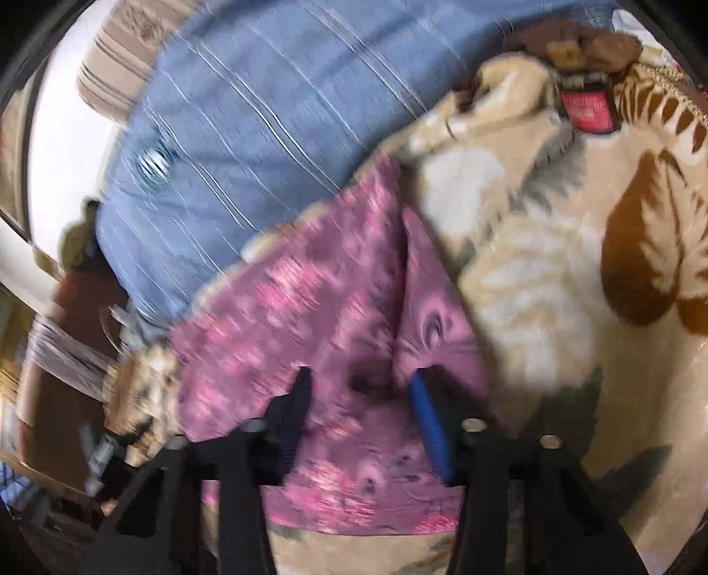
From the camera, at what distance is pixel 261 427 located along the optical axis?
7.8 cm

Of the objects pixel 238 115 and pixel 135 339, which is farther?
pixel 135 339

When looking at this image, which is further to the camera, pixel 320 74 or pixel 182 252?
pixel 182 252

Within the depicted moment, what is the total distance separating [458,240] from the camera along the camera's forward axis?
173 mm

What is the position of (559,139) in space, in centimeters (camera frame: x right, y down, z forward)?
(16.7, -13.6, 14.8)

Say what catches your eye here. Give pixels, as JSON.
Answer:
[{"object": "red tag", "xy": [589, 111]}]

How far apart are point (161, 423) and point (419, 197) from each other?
59.5 cm

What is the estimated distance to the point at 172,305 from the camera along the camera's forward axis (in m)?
0.568

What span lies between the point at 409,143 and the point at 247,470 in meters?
0.306

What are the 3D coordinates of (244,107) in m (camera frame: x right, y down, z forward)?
(-0.161, -0.273, 0.283)

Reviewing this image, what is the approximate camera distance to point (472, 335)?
0.120 m

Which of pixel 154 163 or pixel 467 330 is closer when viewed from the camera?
pixel 467 330

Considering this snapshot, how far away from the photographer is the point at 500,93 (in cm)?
17.5

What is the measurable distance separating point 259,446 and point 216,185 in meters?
0.423

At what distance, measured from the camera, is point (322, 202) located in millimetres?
351

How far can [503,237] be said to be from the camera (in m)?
0.129

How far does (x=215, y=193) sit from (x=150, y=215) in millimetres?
213

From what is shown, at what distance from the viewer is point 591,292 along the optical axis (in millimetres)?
100
